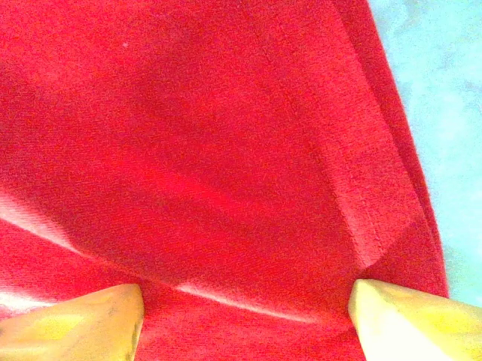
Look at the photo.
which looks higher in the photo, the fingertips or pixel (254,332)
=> The fingertips.
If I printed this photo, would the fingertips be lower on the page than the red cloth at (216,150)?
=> Yes.
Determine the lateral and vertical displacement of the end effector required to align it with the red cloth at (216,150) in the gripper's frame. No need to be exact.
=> 0.01 m to the left, 0.05 m up.
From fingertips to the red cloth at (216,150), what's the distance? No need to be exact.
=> 0.05 m.
